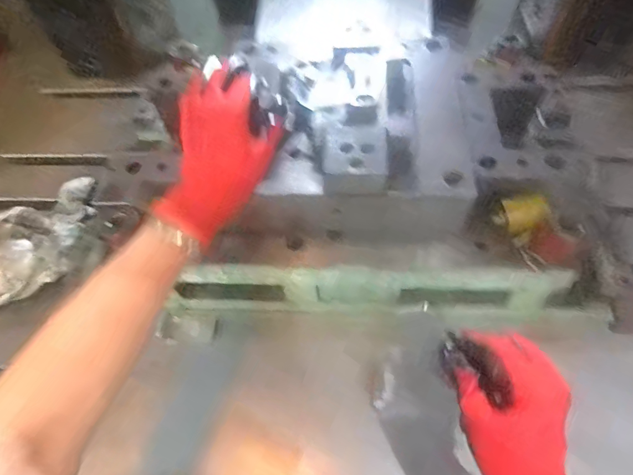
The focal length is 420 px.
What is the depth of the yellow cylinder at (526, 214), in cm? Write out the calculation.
Edges: (505, 219), (549, 205)
Real size ≈ 4.9 cm
Size in pixels = √((549 - 505)² + (219 - 205)²) = 46 px
Distance = focal length × real size / size in pixels = 420 × 4.9 / 46 = 44.7 cm
